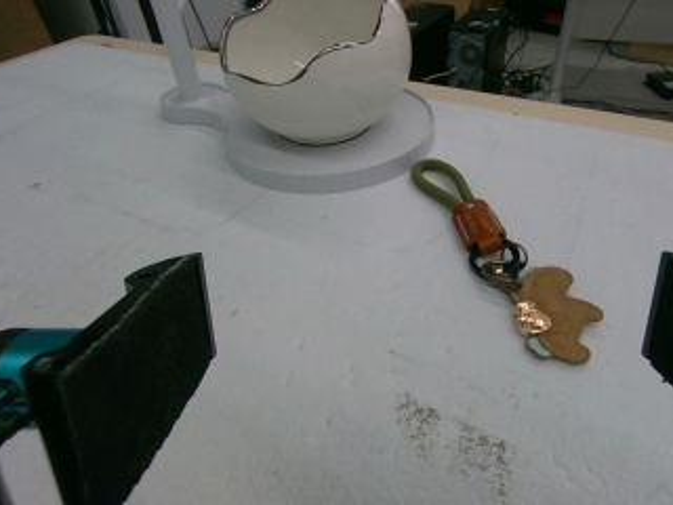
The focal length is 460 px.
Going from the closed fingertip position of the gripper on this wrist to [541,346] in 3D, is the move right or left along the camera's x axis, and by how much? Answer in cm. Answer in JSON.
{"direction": "right", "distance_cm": 7.5}

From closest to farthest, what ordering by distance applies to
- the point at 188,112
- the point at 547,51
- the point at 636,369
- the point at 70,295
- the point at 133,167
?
the point at 636,369
the point at 70,295
the point at 133,167
the point at 188,112
the point at 547,51

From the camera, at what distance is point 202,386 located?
21.0 cm

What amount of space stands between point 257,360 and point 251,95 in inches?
6.81

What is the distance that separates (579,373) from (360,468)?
0.104 meters

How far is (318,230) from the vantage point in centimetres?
28.6

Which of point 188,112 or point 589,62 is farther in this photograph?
point 589,62

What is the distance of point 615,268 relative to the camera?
23.6cm

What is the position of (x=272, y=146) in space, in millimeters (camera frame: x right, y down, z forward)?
(-46, -78, 343)

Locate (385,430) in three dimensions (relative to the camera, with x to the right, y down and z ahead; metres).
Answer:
(0.020, 0.072, 0.185)

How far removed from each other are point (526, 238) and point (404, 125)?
0.139m

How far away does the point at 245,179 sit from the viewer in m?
0.337

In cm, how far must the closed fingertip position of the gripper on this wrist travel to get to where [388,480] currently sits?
9.9

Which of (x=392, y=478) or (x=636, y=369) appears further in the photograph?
(x=636, y=369)

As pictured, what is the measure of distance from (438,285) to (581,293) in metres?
0.074

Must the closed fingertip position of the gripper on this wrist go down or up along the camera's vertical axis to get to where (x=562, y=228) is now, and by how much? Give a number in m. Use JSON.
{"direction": "up", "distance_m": 0.021}

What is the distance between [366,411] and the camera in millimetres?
192

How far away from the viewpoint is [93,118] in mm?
443

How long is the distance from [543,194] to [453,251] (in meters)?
0.085

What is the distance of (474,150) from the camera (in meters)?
0.340

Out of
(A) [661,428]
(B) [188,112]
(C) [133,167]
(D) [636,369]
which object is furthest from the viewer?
(B) [188,112]

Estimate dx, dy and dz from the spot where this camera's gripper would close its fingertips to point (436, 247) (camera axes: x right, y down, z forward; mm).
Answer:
(39, -9, 152)

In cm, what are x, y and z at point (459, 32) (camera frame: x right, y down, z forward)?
(43.5, -77.7, 157.5)

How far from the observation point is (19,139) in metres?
0.422

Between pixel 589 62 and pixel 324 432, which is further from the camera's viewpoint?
pixel 589 62

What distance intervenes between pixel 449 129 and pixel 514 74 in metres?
1.730

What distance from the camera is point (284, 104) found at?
29.2cm
